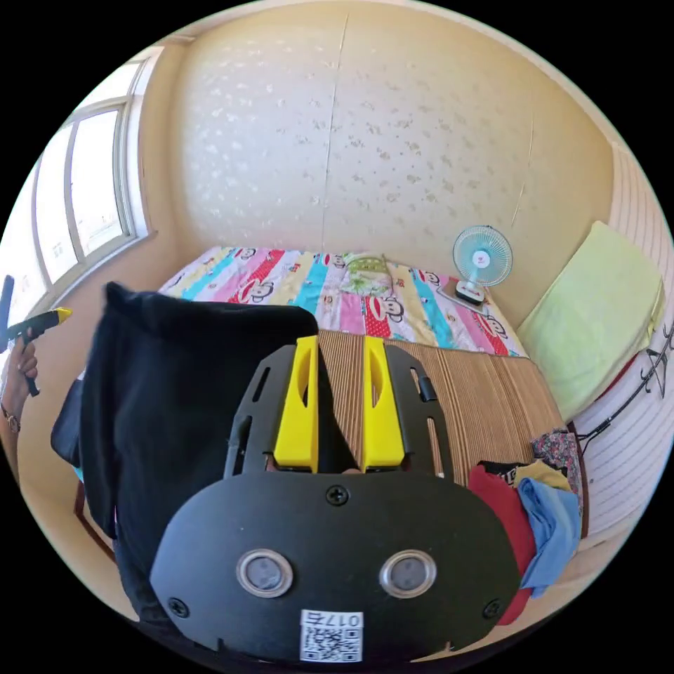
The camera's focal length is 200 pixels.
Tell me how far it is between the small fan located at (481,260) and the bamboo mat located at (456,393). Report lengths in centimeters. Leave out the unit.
93.5
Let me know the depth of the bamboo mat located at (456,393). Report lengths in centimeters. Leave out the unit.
68.2
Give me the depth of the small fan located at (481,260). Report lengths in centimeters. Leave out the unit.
101.4
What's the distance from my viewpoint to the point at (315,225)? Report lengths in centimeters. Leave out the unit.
129.7
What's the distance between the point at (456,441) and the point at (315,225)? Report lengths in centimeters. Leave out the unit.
153.3
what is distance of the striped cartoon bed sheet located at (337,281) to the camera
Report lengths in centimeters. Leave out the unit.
118.3
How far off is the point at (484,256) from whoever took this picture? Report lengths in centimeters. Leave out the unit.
98.8
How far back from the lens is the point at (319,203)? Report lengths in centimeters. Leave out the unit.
118.6
